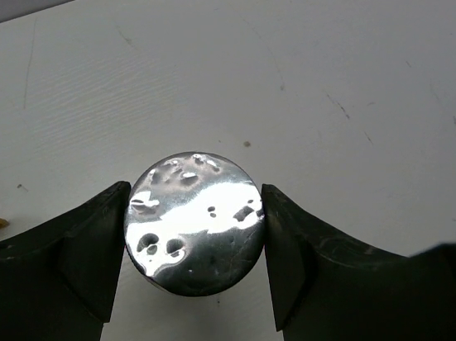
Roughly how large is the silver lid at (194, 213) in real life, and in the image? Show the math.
Physical size ≈ 5.4 cm
Edges: (194, 153), (194, 296)
Size in pixels = 296 - 153 = 143 px
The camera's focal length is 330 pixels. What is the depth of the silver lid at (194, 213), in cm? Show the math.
Distance = focal length · physical size / size in pixels = 330 · 5.4 / 143 = 12.5 cm
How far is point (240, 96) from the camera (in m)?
0.328
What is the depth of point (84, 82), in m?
0.314
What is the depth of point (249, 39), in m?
0.349
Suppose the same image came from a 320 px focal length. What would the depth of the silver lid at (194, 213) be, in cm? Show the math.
Distance = focal length · physical size / size in pixels = 320 · 5.4 / 143 = 12.1 cm
